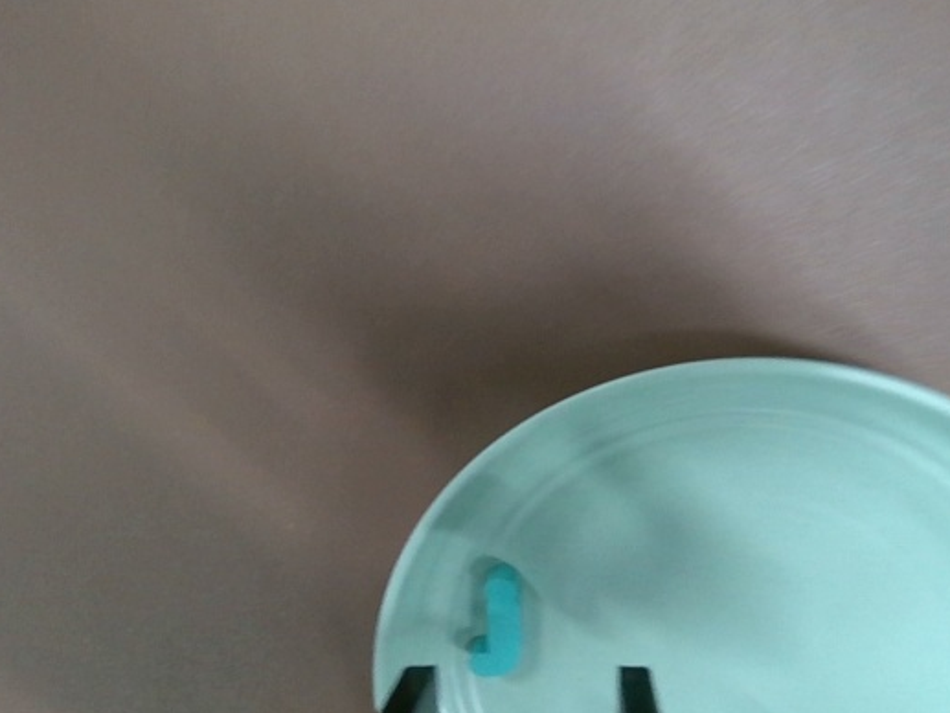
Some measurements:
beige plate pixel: Not found.
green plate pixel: (x=859, y=594)
